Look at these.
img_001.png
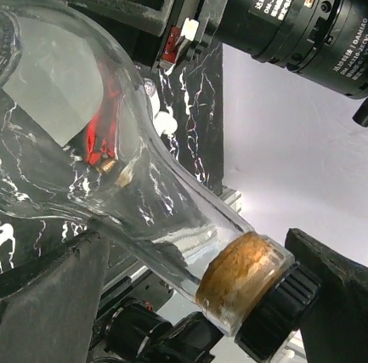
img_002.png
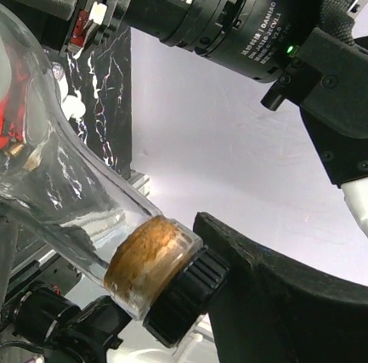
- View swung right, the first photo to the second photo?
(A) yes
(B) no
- A
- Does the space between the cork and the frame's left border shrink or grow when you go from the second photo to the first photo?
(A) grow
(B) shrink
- A
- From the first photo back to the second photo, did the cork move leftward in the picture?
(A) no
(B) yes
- B
